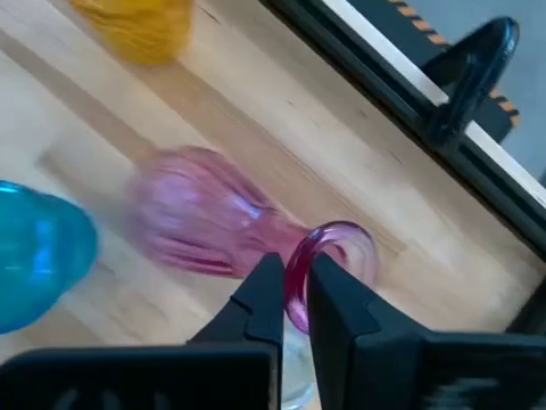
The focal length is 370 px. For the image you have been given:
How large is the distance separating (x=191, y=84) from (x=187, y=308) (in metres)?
0.15

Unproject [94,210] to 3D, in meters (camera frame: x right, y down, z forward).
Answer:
(-0.117, 0.003, 0.239)

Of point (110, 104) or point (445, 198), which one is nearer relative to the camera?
point (110, 104)

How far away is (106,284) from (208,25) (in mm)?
188

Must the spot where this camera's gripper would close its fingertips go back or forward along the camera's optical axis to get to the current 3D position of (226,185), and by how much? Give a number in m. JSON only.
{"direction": "forward", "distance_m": 0.139}

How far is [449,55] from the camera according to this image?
290mm

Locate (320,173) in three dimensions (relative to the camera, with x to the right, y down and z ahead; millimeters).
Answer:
(33, -22, 263)

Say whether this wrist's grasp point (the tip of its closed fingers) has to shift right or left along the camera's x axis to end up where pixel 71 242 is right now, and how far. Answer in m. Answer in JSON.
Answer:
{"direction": "left", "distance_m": 0.106}

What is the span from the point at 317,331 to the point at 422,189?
0.725ft

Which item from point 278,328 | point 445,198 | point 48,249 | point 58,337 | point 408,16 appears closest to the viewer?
point 278,328

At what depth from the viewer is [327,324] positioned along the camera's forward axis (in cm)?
7.3

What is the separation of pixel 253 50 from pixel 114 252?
0.17 m

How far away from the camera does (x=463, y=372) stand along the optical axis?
36 mm

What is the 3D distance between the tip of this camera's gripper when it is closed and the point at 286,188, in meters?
0.15

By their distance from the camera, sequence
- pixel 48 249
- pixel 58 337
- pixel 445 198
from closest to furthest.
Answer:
pixel 48 249
pixel 58 337
pixel 445 198

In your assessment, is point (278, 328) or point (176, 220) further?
point (176, 220)

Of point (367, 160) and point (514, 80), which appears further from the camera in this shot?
point (514, 80)

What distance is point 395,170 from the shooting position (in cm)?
27.1

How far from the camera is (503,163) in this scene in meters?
0.27

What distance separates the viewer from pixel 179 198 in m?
0.24

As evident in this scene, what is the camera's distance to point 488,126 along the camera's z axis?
1207 millimetres

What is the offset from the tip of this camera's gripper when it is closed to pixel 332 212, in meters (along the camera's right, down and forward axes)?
(0.036, -0.014, 0.154)

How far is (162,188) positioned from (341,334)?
0.20 metres

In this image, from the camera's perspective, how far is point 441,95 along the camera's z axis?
0.26 meters

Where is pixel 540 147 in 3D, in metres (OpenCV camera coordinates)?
(0.886, -0.191, 1.257)

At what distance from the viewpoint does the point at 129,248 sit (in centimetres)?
24.2

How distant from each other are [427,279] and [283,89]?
0.560 feet
